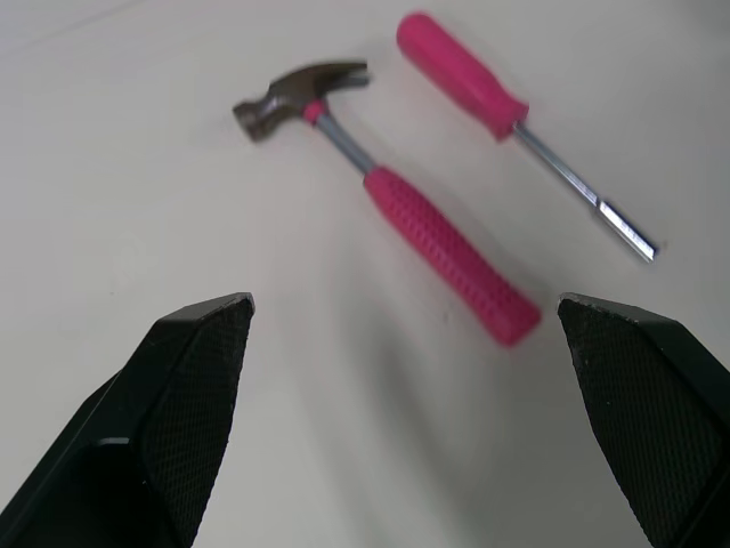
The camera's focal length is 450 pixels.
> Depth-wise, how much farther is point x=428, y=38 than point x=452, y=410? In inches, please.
2.1
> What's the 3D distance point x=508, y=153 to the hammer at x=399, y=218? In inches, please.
2.6
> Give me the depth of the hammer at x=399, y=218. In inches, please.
7.9
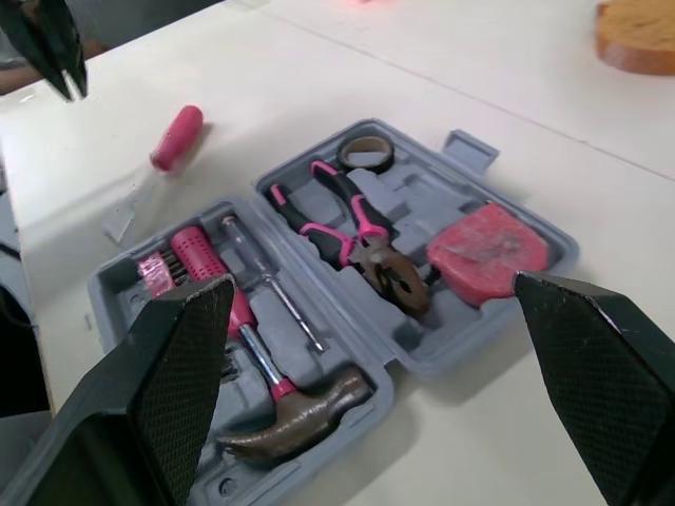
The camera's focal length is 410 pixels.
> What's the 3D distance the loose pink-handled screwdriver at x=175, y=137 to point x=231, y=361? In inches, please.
9.9
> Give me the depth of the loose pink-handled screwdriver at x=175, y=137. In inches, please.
15.2
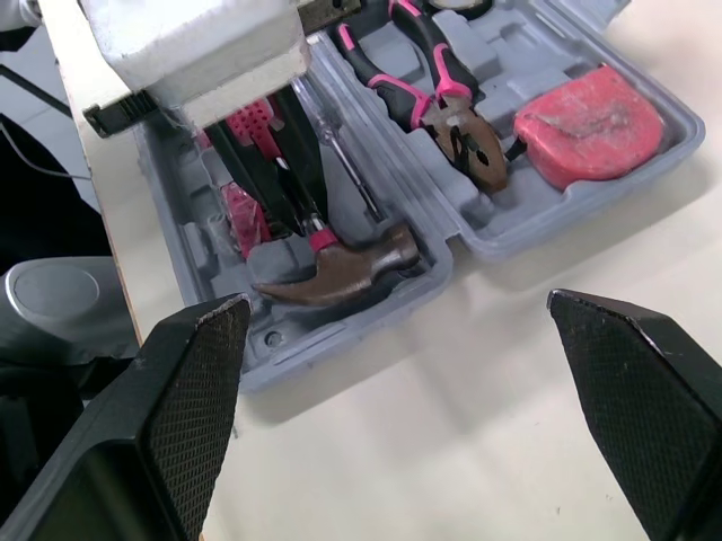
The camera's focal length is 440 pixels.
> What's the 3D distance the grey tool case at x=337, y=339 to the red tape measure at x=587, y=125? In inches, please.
6.1
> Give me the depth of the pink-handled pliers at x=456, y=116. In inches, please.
9.0
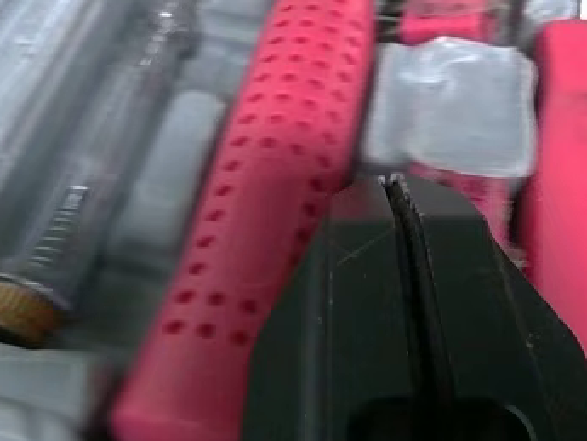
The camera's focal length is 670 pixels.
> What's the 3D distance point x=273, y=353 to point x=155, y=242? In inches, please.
1.8
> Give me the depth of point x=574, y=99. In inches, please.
4.8
